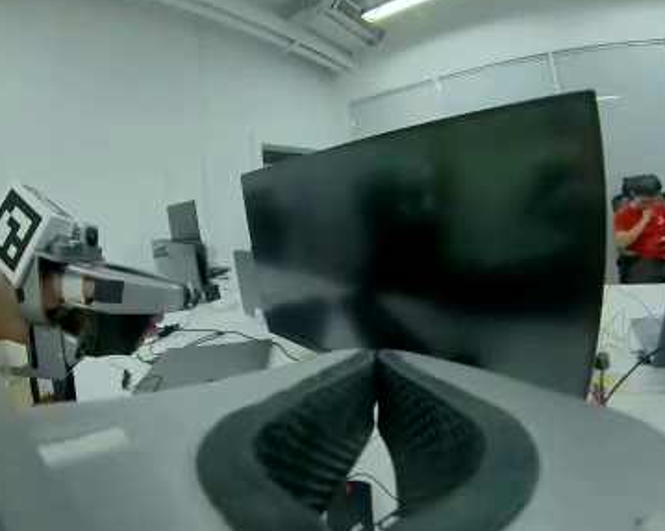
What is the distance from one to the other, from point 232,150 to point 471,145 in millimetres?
2635

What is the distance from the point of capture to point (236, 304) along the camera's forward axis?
3.831 ft

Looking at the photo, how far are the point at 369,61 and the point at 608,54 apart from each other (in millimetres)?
2733

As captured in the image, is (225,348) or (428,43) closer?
(225,348)

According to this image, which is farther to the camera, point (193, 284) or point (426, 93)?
point (426, 93)

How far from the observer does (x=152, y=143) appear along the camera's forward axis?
1907mm

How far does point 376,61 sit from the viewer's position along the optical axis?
2872 millimetres

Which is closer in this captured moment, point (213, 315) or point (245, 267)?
point (245, 267)

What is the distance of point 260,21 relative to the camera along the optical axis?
2017 millimetres

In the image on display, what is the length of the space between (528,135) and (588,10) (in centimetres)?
327.1

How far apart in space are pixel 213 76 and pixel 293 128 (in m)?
1.049

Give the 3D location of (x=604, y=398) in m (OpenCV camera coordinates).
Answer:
(0.442, 0.254, 0.332)

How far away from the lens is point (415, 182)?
0.306 m

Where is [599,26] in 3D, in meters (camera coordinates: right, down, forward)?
(2.432, -2.138, 1.264)

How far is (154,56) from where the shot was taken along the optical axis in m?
1.738

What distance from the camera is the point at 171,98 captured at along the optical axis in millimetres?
1938

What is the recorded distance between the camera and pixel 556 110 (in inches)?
6.99

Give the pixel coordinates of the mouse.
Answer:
[354,528]
